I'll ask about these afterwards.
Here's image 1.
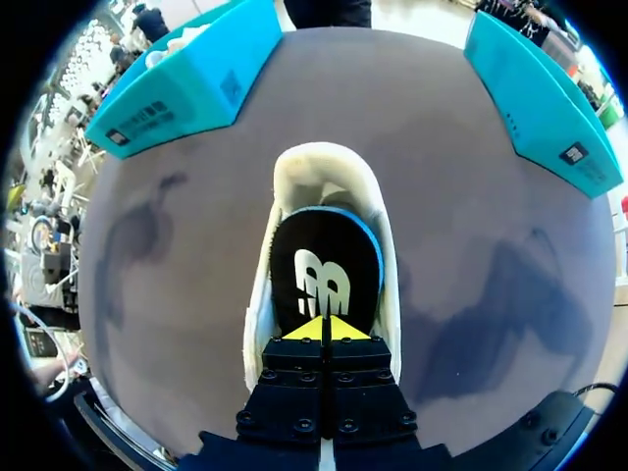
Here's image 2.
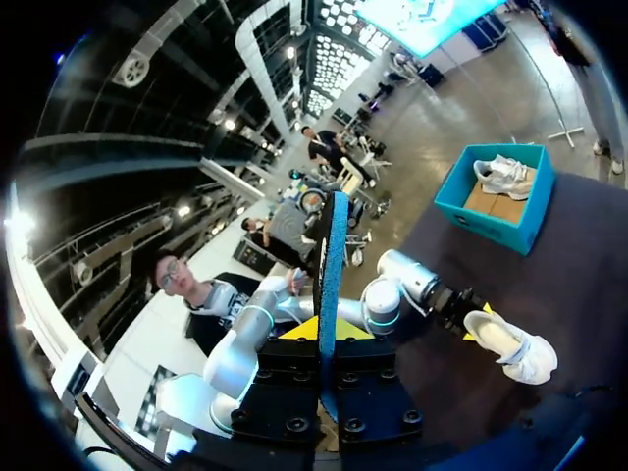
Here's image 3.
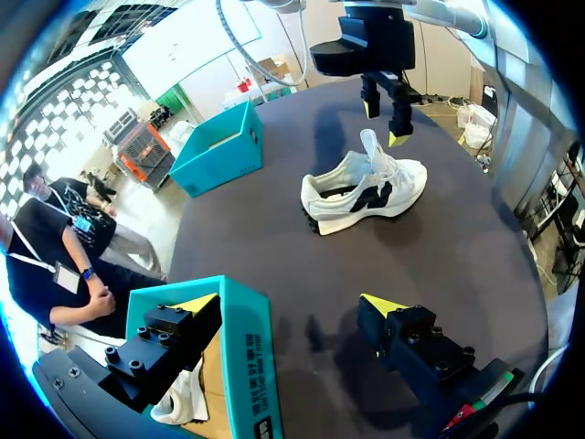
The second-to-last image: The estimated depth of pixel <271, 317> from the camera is 55.3 cm.
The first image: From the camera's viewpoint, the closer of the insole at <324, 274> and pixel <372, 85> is the insole at <324, 274>.
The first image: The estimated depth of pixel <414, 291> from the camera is 17.6 cm.
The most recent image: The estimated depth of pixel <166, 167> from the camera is 275.0 cm.
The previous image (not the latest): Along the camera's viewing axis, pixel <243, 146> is 671.6 cm out.
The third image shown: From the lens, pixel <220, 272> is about 43.6 cm away.
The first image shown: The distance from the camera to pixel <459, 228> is 18.1 cm.
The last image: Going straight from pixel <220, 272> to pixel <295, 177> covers 31.7 cm.
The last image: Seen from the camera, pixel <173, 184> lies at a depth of 262.3 cm.
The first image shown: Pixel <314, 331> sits 9.0 cm from the camera.
